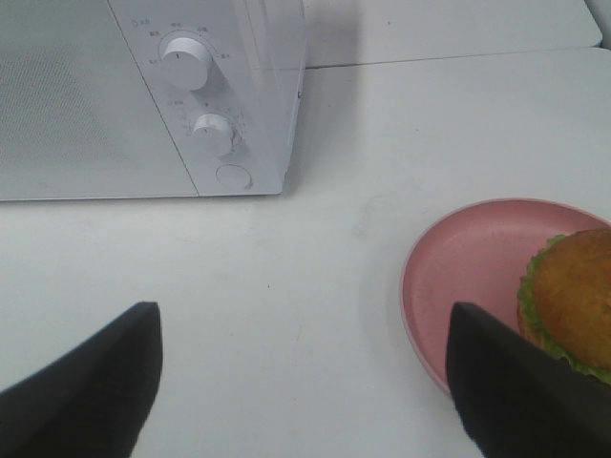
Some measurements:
the pink plate at (468,276) camera depth: 41.6 cm
the spot at pixel (54,185) camera depth: 51.7 cm
the burger at (577,296) camera depth: 30.4 cm
the spot at pixel (242,426) camera depth: 36.7 cm
the spot at pixel (44,79) camera depth: 40.5 cm
the spot at pixel (314,401) camera depth: 37.1 cm
camera depth of the spot at pixel (553,325): 31.5 cm
